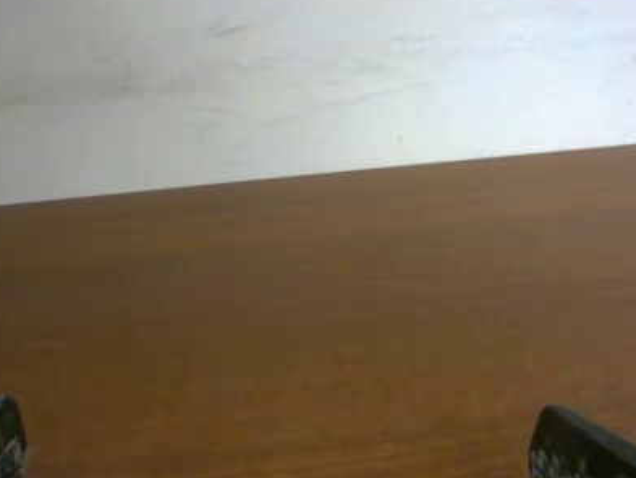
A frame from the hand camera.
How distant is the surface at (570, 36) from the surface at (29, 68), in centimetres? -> 58.2cm
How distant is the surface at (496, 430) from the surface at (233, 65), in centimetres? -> 43.8cm
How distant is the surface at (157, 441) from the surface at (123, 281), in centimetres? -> 18.9cm
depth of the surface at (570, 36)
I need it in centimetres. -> 57.8cm
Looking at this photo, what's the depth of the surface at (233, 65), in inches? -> 22.1in
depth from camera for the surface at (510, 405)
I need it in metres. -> 0.315m
